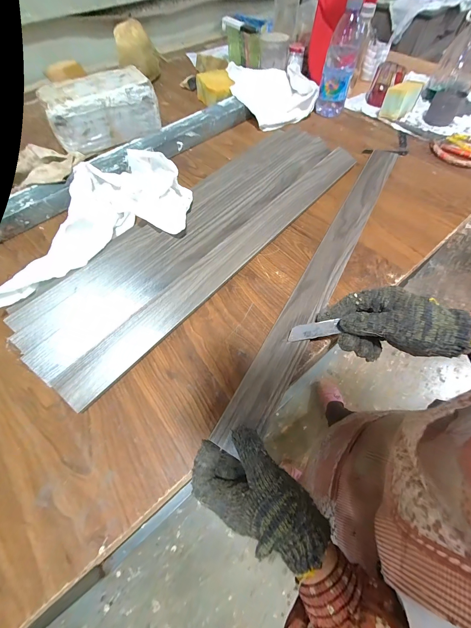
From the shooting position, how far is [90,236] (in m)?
0.429

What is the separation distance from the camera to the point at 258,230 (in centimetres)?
41.9

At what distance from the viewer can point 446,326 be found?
0.255m

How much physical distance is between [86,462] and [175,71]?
1.157m

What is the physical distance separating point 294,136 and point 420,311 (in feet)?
1.598

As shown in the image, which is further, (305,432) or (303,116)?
(305,432)

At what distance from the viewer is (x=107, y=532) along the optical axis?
0.246m

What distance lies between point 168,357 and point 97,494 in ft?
0.521

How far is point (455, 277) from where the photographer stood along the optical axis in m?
1.497

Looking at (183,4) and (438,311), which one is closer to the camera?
(438,311)

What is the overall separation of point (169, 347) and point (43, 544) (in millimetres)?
224

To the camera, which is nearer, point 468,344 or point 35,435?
point 468,344

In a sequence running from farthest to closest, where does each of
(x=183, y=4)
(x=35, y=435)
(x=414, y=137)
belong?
(x=183, y=4), (x=414, y=137), (x=35, y=435)

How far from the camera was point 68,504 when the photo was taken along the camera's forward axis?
0.850ft

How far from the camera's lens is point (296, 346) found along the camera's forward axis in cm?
31.9

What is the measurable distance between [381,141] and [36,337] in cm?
80.2

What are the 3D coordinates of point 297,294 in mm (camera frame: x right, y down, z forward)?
(89, -28, 359)

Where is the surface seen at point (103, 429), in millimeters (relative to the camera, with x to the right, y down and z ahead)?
(-155, 135, 293)

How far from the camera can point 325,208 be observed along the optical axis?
0.477m

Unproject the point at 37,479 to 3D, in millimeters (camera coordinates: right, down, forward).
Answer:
(-214, 179, 271)

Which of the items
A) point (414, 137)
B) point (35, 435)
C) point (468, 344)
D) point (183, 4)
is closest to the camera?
point (468, 344)

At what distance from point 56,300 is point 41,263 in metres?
0.094

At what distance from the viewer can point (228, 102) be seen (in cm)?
63.7
